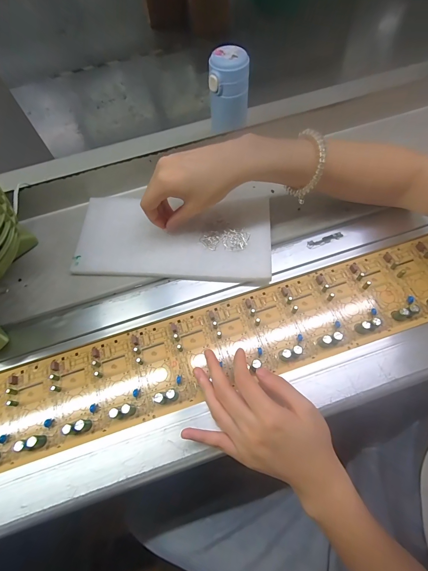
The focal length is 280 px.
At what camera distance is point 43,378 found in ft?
1.000

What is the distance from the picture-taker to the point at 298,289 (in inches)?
13.08

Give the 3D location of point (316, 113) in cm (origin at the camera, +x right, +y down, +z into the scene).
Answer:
(27.0, -45.5, 74.4)

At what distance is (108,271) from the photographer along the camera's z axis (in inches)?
13.20

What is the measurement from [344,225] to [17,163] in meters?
1.133

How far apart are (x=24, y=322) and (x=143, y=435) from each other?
0.190 m

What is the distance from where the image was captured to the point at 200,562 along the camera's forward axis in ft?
1.286

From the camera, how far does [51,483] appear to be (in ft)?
0.821

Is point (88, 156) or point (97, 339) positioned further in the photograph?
point (88, 156)

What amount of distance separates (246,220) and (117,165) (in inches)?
7.12

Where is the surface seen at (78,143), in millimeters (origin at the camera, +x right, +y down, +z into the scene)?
(-897, -940, 1863)

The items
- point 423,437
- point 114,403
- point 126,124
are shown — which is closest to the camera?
point 114,403

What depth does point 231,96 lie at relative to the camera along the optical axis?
18.59 inches

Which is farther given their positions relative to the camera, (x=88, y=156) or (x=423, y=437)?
(x=88, y=156)

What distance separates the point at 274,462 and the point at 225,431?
46mm

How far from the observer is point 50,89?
200.0cm

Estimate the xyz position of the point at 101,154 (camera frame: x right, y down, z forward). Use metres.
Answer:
(-0.252, -0.293, 0.633)

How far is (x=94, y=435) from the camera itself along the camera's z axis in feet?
0.901

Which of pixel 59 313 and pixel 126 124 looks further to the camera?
pixel 126 124

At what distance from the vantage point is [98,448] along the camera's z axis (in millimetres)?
264

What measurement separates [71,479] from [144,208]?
26.9cm

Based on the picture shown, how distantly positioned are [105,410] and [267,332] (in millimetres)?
187

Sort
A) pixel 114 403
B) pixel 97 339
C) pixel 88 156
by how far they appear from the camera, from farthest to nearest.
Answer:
pixel 88 156 → pixel 97 339 → pixel 114 403
